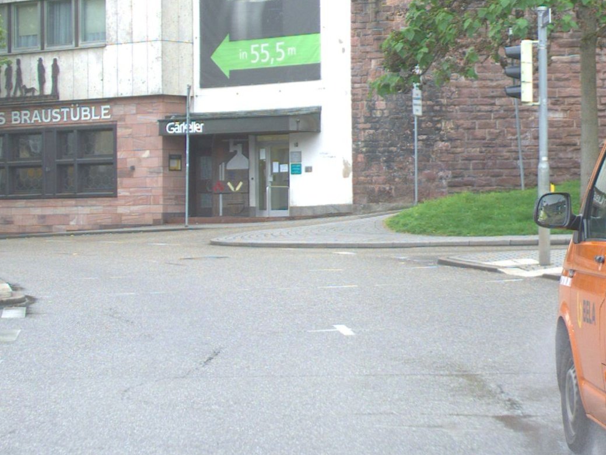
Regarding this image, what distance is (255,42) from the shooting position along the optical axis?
5816 cm

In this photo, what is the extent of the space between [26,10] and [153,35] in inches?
229

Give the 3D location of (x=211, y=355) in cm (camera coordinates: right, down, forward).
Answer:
(-79, 109, 1719)

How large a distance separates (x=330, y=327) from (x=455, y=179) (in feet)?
114

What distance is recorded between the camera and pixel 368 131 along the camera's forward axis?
5530 centimetres

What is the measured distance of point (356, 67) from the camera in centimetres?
5570

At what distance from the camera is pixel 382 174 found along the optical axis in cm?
5469

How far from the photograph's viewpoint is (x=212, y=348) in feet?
58.0

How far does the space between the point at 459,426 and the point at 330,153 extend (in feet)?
146

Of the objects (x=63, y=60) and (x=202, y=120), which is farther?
(x=63, y=60)

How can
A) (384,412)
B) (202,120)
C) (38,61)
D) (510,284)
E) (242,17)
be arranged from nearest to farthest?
(384,412)
(510,284)
(202,120)
(242,17)
(38,61)

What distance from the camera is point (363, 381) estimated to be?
592 inches

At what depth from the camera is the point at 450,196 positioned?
44.2 meters

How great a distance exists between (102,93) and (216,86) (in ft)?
12.4

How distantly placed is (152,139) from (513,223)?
22.5 m

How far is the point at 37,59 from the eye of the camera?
62611mm

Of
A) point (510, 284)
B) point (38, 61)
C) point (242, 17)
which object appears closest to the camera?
point (510, 284)

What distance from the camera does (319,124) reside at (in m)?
55.7

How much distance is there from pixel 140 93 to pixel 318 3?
21.5 feet

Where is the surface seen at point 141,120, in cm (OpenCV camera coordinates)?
(-484, -320, 6003)

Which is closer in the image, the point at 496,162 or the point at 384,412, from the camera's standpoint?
the point at 384,412

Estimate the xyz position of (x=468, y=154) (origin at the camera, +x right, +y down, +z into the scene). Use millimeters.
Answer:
(4440, -1947, 53581)

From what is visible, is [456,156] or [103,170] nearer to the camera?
[456,156]
